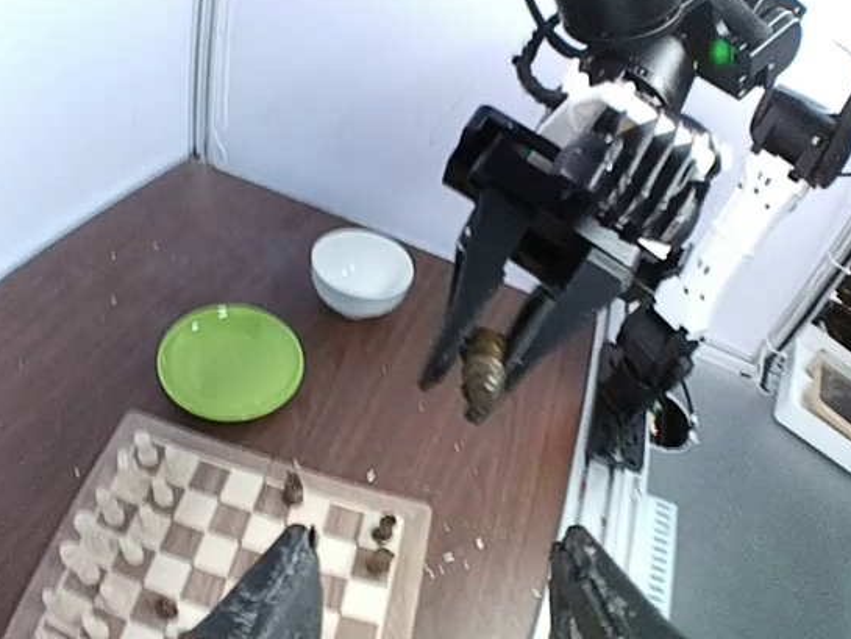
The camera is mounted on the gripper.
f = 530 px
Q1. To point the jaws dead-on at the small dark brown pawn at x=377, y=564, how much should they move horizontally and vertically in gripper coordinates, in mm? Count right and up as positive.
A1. -44, -255

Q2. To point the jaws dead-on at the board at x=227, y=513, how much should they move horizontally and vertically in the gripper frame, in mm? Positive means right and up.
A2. -166, -235

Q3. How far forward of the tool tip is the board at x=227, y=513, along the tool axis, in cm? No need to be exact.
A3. 20

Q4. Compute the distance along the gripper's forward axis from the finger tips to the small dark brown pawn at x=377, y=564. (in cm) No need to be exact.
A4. 17

